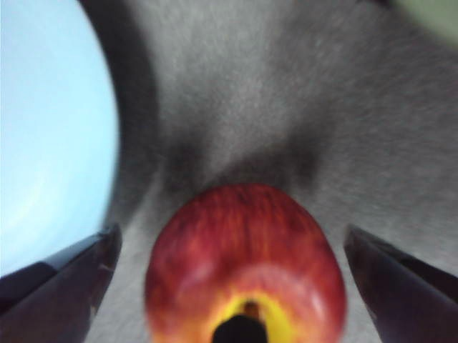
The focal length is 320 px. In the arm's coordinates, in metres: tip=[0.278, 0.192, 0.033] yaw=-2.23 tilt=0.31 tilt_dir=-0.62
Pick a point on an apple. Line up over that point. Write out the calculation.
Apple: at (247, 264)
Going straight down, the gripper lands at: (234, 232)
Error right in the image ≈ 0.003 m
Error up in the image ≈ 0.002 m
Image right, in the arm's axes = (cos(yaw), sin(yaw)) = (cos(-2.23), sin(-2.23)) = (-0.612, -0.790)
Image up, in the arm's axes = (-sin(yaw), cos(yaw)) = (0.790, -0.612)
Move = error right × image right + error up × image up = 0.003 × (-0.612, -0.790) + 0.002 × (0.790, -0.612) = (0.000, -0.004) m
Goal = tip + move = (0.278, 0.192) + (0.000, -0.004) = (0.278, 0.188) m
Length of the move = √(0.000² + (-0.004)²) = 0.004 m
Lined up before the move (within 0.02 m)? 0.004 < 0.02, so yes
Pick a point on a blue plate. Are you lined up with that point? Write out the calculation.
Blue plate: at (51, 128)
Going straight down, the gripper lands at: (234, 232)
Error right in the image ≈ -0.084 m
Error up in the image ≈ 0.043 m
Image right, in the arm's axes = (cos(yaw), sin(yaw)) = (cos(-2.23), sin(-2.23)) = (-0.612, -0.790)
Image up, in the arm's axes = (-sin(yaw), cos(yaw)) = (0.790, -0.612)
Move = error right × image right + error up × image up = -0.084 × (-0.612, -0.790) + 0.043 × (0.790, -0.612) = (0.085, 0.040) m
Goal = tip + move = (0.278, 0.192) + (0.085, 0.040) = (0.363, 0.232) m
Length of the move = √(0.085² + 0.040²) = 0.094 m
Lined up (within 0.02 m)? 0.094 ≥ 0.02, so no
